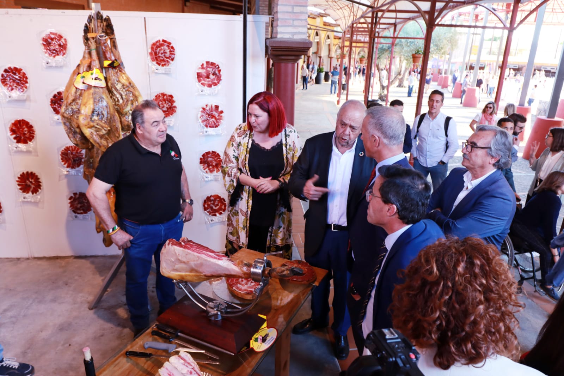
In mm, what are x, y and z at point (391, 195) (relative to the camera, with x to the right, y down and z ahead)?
(521, 36, 1751)

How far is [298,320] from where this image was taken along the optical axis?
3.25 m

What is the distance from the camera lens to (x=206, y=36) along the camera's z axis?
12.3 ft

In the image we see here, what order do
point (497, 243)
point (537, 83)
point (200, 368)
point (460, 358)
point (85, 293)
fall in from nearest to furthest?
point (460, 358)
point (200, 368)
point (497, 243)
point (85, 293)
point (537, 83)

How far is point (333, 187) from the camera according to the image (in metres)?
2.62

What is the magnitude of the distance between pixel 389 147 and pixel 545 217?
2.31m

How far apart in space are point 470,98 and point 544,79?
15.8 feet

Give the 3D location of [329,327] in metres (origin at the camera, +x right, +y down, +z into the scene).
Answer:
(0.41, 1.20, 3.18)

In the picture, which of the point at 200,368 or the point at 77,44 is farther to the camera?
the point at 77,44

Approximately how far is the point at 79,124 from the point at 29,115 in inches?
56.0

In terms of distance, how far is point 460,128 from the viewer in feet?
41.4

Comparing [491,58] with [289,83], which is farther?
[491,58]

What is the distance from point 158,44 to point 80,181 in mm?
1697

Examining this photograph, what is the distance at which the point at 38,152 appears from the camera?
154 inches

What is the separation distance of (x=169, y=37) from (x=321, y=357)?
327 centimetres

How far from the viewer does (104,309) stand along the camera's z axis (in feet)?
11.2

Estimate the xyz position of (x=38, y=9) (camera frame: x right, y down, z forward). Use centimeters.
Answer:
(-235, -172, 357)

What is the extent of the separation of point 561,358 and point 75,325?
340 cm

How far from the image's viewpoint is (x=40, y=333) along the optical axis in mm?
3080

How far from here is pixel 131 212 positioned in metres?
2.68

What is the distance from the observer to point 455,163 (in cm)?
839

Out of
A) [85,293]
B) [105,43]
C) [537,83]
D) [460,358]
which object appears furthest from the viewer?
[537,83]

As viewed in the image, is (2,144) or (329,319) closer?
(329,319)
